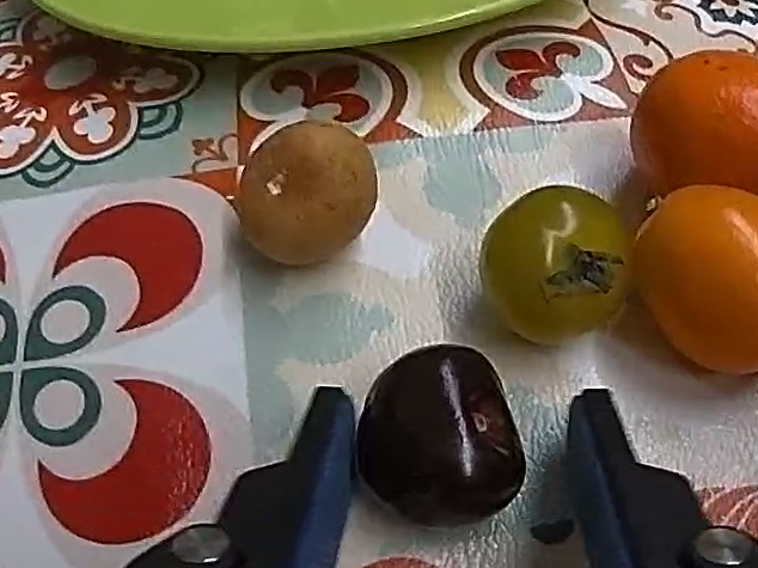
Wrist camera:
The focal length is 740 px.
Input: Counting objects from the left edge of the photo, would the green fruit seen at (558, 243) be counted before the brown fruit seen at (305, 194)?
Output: No.
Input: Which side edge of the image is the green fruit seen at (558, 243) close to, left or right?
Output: Right.
